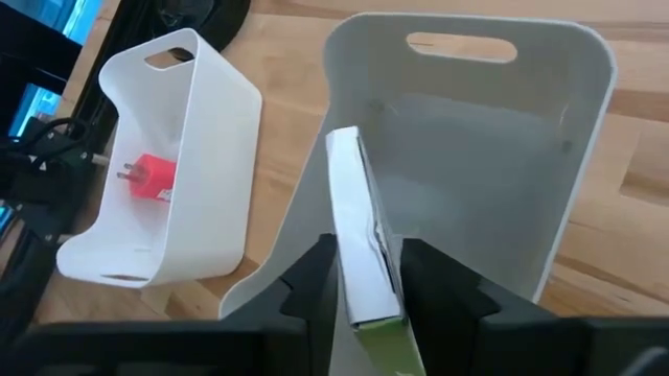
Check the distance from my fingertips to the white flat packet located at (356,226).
Close to 0.013 meters.
